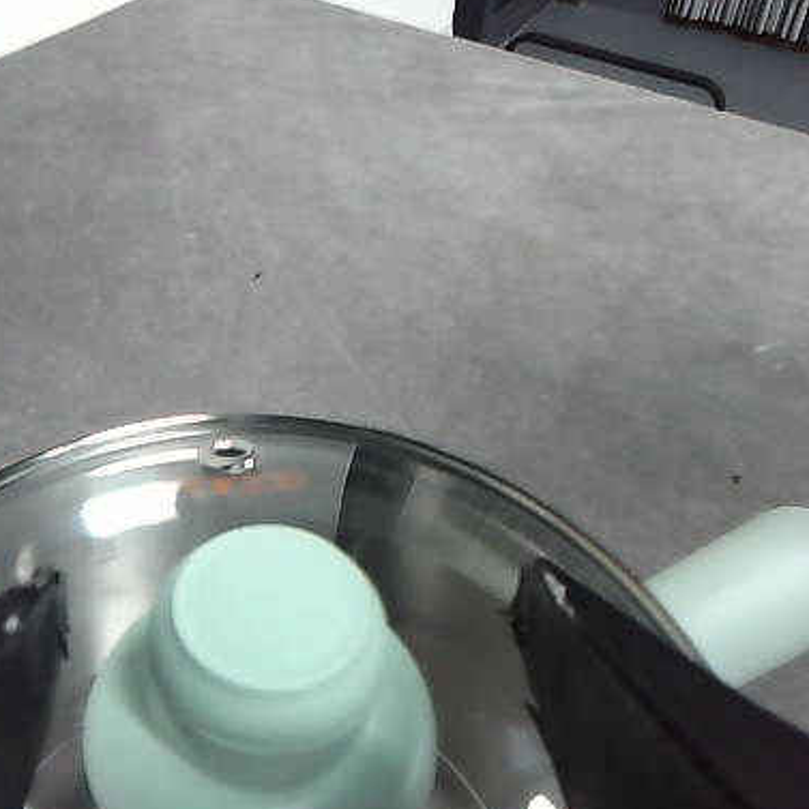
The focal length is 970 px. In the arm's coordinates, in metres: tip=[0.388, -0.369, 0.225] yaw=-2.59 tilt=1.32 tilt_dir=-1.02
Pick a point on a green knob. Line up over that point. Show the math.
Green knob: at (262, 694)
Where the gripper would land: (302, 607)
Error right in the picture ≈ -0.005 m
Error up in the picture ≈ -0.011 m
Picture right, in the arm's axes = (cos(yaw), sin(yaw)) = (cos(-2.59), sin(-2.59)) = (-0.852, -0.524)
Picture up, in the arm's axes = (-sin(yaw), cos(yaw)) = (0.524, -0.852)
Move = error right · picture right + error up · picture up = -0.005 · (-0.852, -0.524) + (-0.011) · (0.524, -0.852) = (-0.002, 0.012) m
New position = tip + move = (0.388, -0.369) + (-0.002, 0.012) = (0.386, -0.357) m
Distance to move = √((-0.002)² + 0.012²) = 0.012 m
Already lined up (within 0.02 m)? 0.012 < 0.02, so yes
